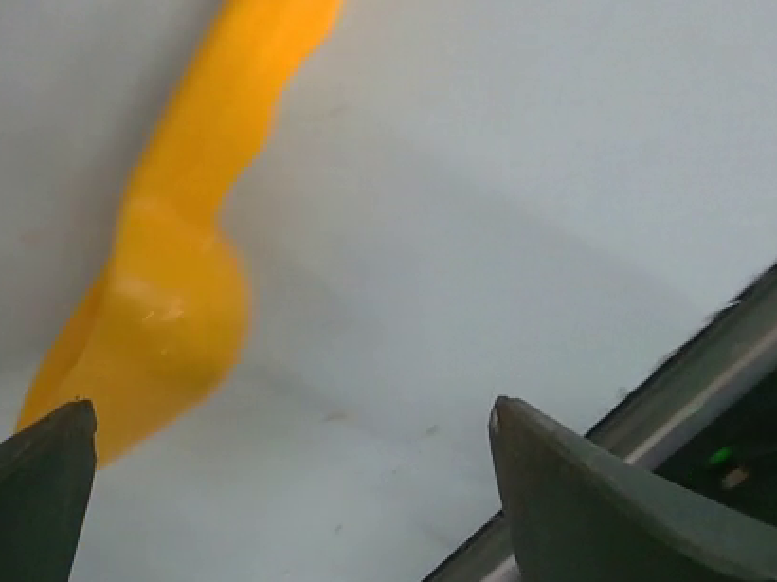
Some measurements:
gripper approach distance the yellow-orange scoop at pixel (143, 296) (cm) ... 4.0
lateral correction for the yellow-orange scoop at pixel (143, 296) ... left
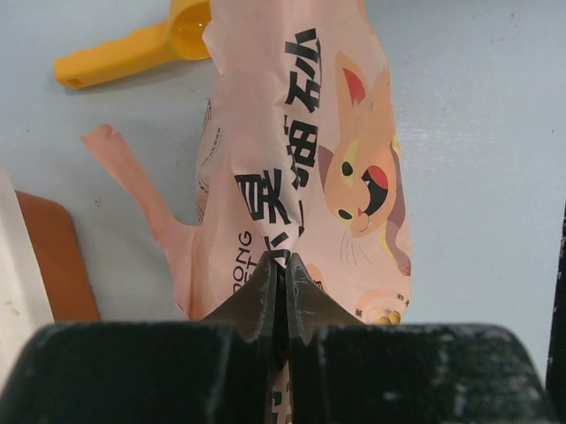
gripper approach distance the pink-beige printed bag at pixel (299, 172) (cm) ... 2.2
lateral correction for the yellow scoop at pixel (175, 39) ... left
